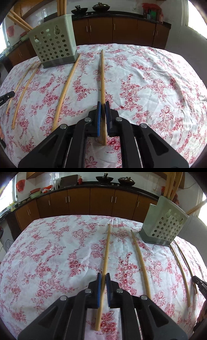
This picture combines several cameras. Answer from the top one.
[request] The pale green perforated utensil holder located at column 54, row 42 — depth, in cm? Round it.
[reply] Roughly 16 centimetres
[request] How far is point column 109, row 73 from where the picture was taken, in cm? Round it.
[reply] Roughly 19 centimetres
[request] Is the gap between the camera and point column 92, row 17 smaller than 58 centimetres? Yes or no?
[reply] No
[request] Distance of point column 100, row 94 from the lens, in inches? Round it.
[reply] Roughly 6 inches
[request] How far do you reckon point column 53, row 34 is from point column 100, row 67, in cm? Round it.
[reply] Roughly 15 centimetres
